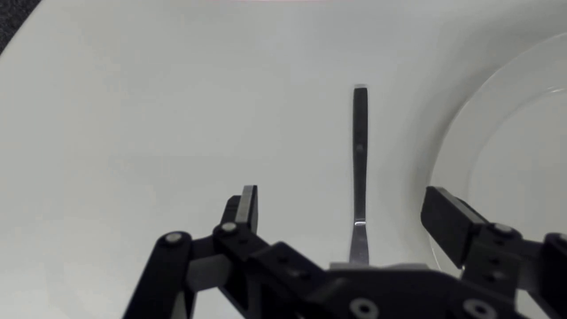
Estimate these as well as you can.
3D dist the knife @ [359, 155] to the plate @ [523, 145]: 5 in.
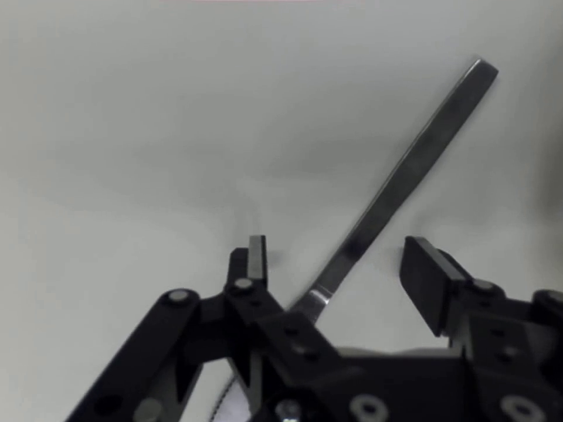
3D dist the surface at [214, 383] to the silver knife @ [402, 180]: 5 in.
